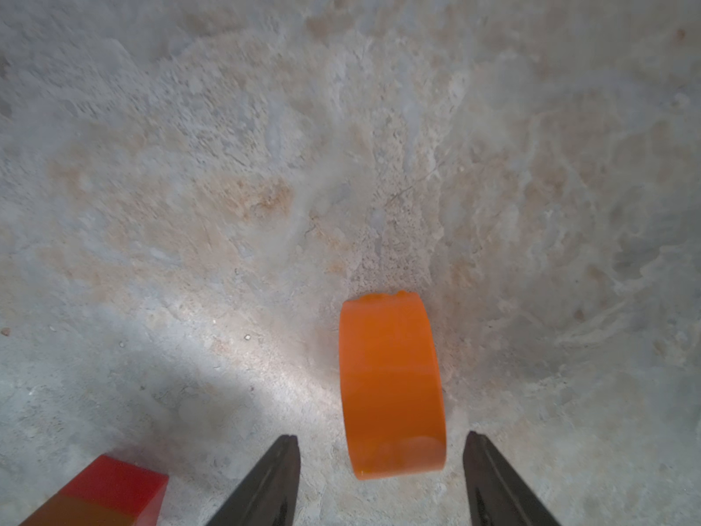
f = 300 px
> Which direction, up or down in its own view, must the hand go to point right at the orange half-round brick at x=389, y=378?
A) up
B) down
A) up
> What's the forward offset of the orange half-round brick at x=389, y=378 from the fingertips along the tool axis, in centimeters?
1.3 cm
